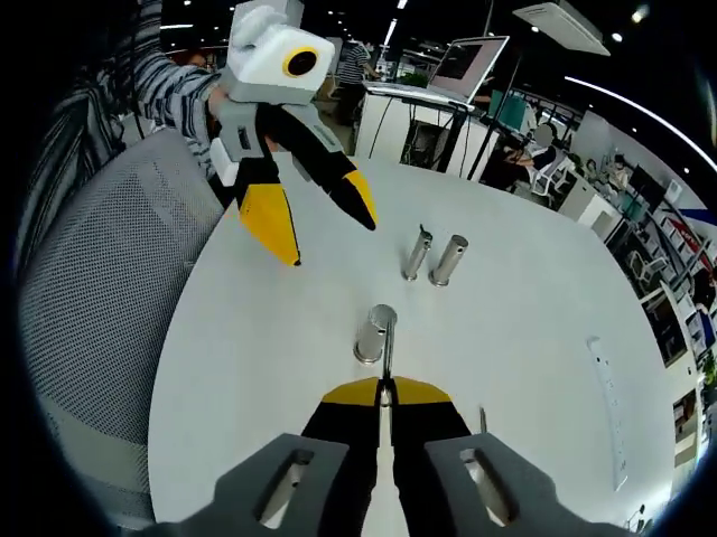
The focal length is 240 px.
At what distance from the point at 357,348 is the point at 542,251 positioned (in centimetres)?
42.6

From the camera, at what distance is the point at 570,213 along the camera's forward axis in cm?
233.6

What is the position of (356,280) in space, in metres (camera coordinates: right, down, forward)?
(-0.017, 0.006, 0.255)

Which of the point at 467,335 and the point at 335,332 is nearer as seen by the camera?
the point at 335,332

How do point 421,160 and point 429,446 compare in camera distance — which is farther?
point 421,160

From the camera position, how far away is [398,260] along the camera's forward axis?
0.287 metres

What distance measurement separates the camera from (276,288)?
0.745ft

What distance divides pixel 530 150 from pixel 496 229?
2.227 meters

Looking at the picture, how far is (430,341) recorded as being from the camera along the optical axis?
0.728ft

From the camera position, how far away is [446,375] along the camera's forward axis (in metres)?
0.201

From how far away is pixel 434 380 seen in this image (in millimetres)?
195

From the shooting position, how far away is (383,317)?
0.510ft

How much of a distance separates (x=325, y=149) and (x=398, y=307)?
0.165 m

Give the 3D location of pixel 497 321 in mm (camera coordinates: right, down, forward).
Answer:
(151, 57, 254)

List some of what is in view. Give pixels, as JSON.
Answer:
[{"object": "cotter pin", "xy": [388, 358]}, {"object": "grey mesh chair", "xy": [101, 281]}]

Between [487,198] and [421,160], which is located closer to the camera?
[487,198]

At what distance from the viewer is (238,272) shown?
9.01 inches

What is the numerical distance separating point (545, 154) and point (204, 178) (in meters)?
2.655
